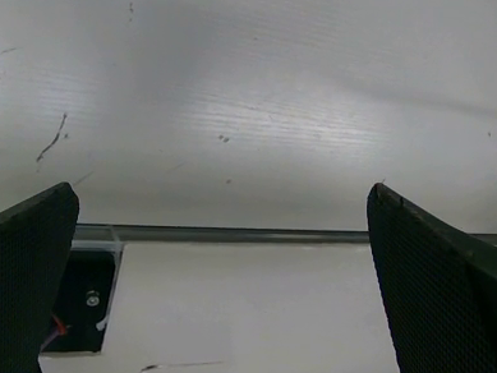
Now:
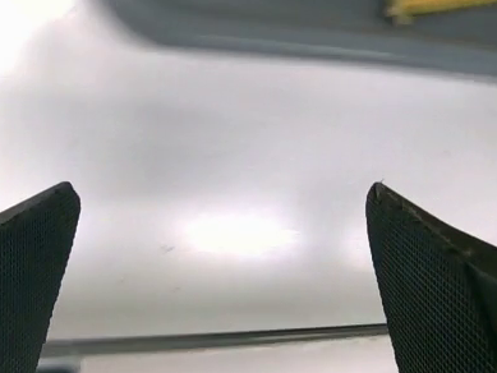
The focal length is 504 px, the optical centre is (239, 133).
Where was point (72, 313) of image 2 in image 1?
[118, 196]
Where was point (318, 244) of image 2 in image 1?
[383, 148]
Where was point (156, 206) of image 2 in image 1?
[216, 92]
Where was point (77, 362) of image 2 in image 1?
[119, 246]
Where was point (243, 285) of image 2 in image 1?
[297, 184]
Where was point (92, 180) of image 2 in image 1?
[147, 57]
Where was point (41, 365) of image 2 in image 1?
[82, 247]
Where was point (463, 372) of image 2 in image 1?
on the gripper
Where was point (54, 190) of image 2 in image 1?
on the gripper
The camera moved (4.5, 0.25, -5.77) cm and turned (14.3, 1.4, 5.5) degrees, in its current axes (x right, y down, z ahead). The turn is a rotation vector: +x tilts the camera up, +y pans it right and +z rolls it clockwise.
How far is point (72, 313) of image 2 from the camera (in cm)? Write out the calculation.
Match in image 1: (118, 196)
Lens distortion: small
With the camera's turn undone = (118, 196) rotated by (-14.3, -1.4, -5.5) degrees = (109, 345)
Shift in x = 109 − 72 = 37 px
Pixels from centre = 109 − 239 = -130 px
Depth = (focal length × move right − pixels from centre × move ahead) / shift = (504 × 4.5 − (-130) × (-5.77)) / 37 = (2268 − 750.1) / 37 = 1517.9 / 37 = 41.0 cm
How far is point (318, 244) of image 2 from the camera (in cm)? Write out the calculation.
Match in image 1: (383, 148)
Lens distortion: small
With the camera's turn undone = (383, 148) rotated by (-14.3, -1.4, -5.5) degrees = (382, 263)
Shift in x = 382 − 318 = 64 px
Pixels from centre = 382 − 239 = 143 px
Depth = (focal length × move right − pixels from centre × move ahead) / shift = (504 × 4.5 − 143 × (-5.77)) / 64 = (2268 − (-825.11)) / 64 = 3093.11 / 64 = 48.3 cm
